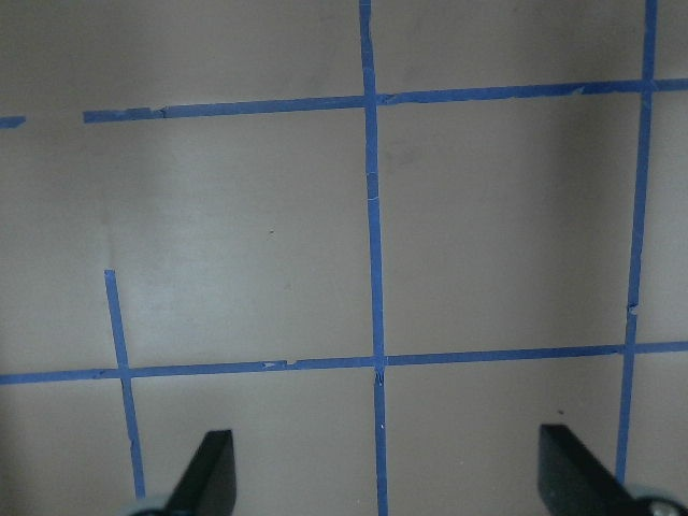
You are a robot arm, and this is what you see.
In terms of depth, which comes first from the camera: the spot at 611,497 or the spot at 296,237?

That would be the spot at 611,497.

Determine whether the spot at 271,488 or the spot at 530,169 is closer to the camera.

The nearer one is the spot at 530,169.

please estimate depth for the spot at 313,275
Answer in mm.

Its depth is about 461 mm.

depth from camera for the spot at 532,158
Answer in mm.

About 438 mm from the camera.

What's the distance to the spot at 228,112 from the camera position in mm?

The camera is 432 mm from the spot at 228,112.

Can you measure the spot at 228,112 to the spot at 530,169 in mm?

My estimate is 268 mm.

